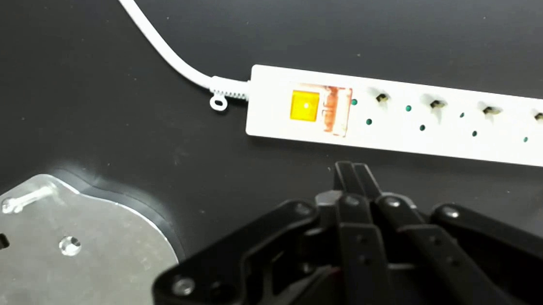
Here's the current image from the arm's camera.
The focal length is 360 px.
Say the depth of point x=189, y=50.
274 millimetres
distance camera the strip at pixel x=442, y=140
265 millimetres
Please tell me whether point x=368, y=276 or the grey metal plate at pixel x=112, y=263 is farther from the camera.
the grey metal plate at pixel x=112, y=263
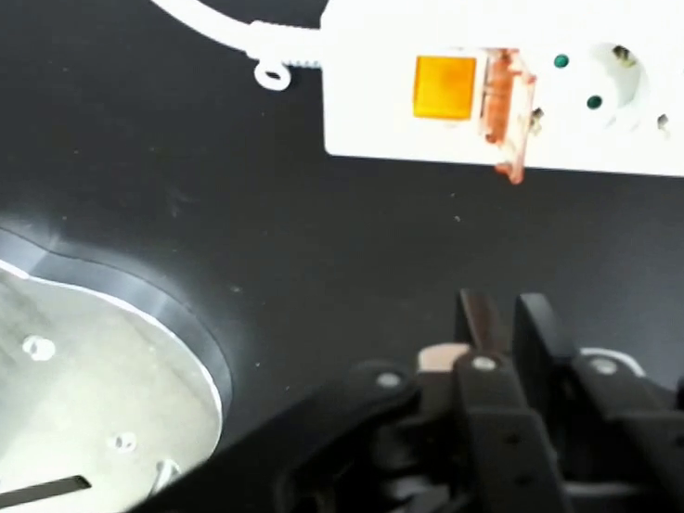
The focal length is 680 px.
Say the depth of the orange switch button at pixel x=445, y=88.
222 millimetres
distance camera point x=177, y=492
93 millimetres
Please tell me whether point x=522, y=138 or the rounded metal plate at pixel x=63, y=388 is farther from the camera.
the rounded metal plate at pixel x=63, y=388
